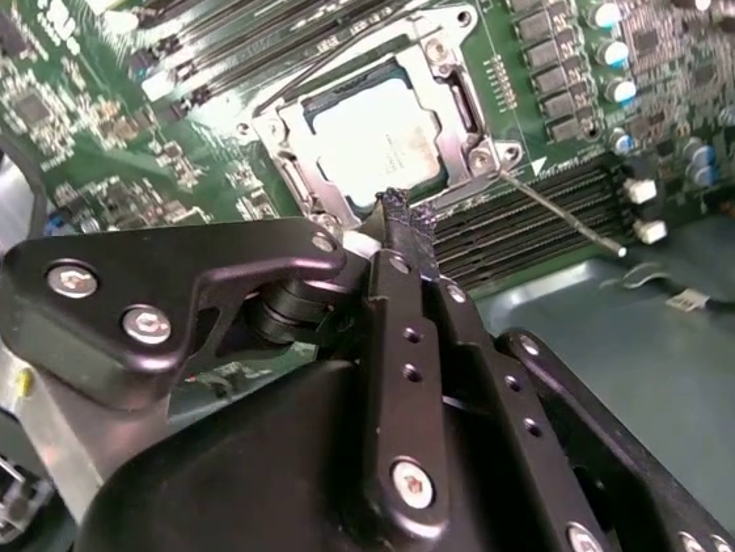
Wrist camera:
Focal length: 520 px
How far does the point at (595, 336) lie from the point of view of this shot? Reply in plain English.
Estimated at 206 mm.
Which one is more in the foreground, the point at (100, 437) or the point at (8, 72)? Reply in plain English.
Pretty sure it's the point at (100, 437).
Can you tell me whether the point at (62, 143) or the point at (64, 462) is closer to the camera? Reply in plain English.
The point at (64, 462) is closer.
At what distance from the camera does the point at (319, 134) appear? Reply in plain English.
201 mm, roughly.
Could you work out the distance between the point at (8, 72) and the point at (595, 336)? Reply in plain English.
Roughly 253 mm.
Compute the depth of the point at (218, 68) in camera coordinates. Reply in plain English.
It's 193 mm away.
